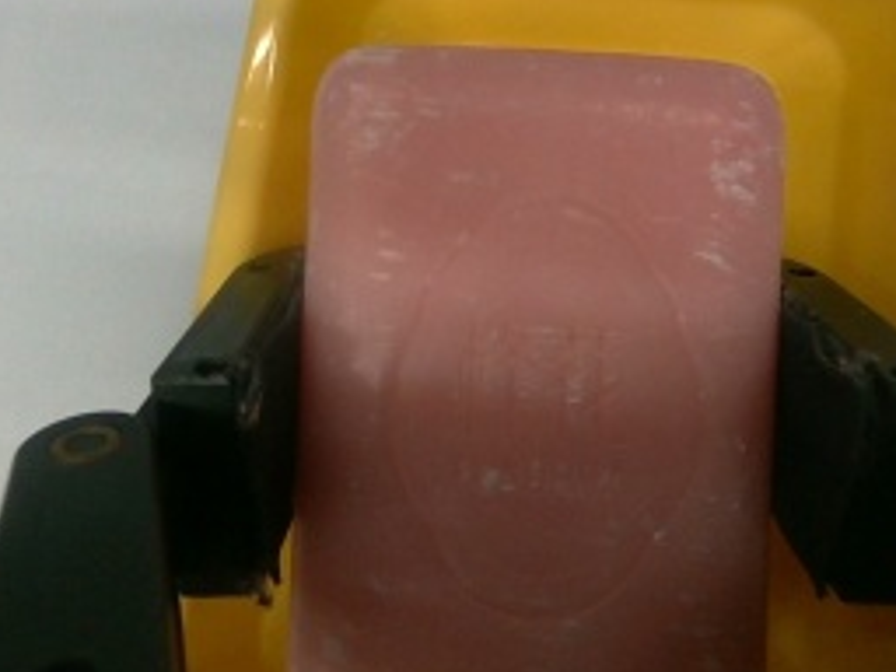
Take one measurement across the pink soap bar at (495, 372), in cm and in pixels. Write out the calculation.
Actual span: about 4.6 cm
Opposite edges: (306, 365), (771, 383)
Span in the image = sqrt((771 - 306)^2 + (383 - 365)^2) = 465 px
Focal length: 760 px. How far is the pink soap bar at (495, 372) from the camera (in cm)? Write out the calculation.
Distance from the camera = focal length * actual span / span in the image = 760 * 4.6 / 465 = 7.5 cm
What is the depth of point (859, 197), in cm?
10.2
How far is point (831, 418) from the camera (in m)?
0.071
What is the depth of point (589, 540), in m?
0.072
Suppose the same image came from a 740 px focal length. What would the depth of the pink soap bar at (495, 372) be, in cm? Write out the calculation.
Distance from the camera = focal length * actual span / span in the image = 740 * 4.6 / 465 = 7.3 cm
